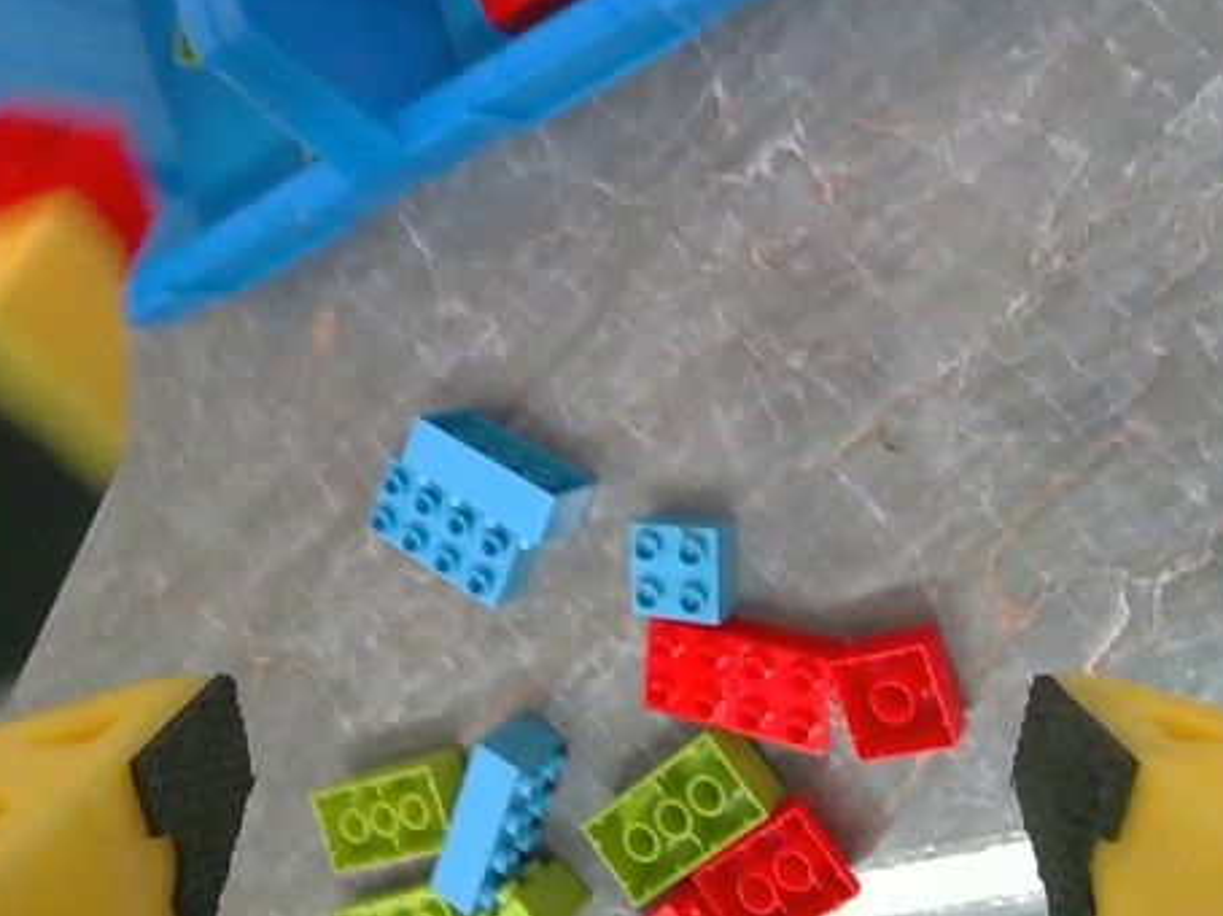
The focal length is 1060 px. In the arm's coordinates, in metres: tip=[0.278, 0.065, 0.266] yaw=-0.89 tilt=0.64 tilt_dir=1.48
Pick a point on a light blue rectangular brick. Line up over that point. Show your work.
Light blue rectangular brick: at (480, 462)
Where the gripper would land: (1024, 424)
Offset right in the image ≈ -0.175 m
Offset up in the image ≈ -0.019 m
Image right, in the arm's axes = (cos(yaw), sin(yaw)) = (cos(-0.89), sin(-0.89)) = (0.629, -0.777)
Image up, in the arm's axes = (-sin(yaw), cos(yaw)) = (0.777, 0.629)
Move = offset right × image right + offset up × image up = -0.175 × (0.629, -0.777) + (-0.019) × (0.777, 0.629) = (-0.125, 0.124) m
New position = tip + move = (0.278, 0.065) + (-0.125, 0.124) = (0.153, 0.189) m
Distance to move = √((-0.125)² + 0.124²) = 0.176 m
Lined up to begin with (within 0.02 m)? 0.176 ≥ 0.02, so no
